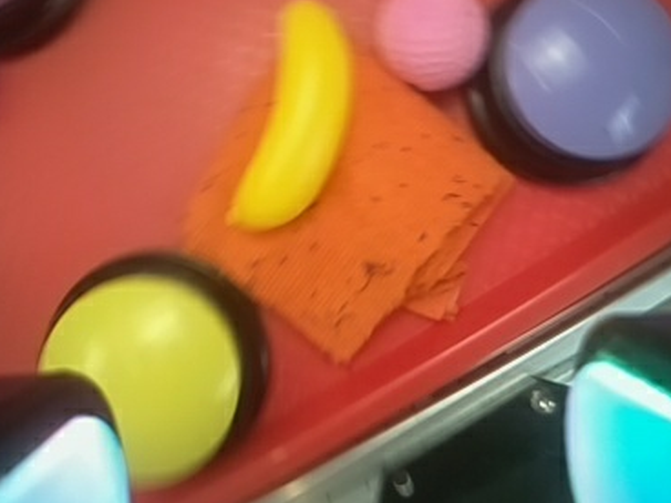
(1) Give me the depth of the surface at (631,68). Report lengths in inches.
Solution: Somewhere near 8.2 in.
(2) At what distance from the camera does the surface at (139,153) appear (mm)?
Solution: I'd estimate 243 mm.
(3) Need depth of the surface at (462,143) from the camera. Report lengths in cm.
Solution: It's 22.5 cm away.
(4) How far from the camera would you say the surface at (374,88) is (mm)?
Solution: Somewhere near 223 mm.
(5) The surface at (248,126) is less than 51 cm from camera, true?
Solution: Yes.
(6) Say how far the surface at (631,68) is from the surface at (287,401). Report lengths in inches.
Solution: 7.2 in or so.
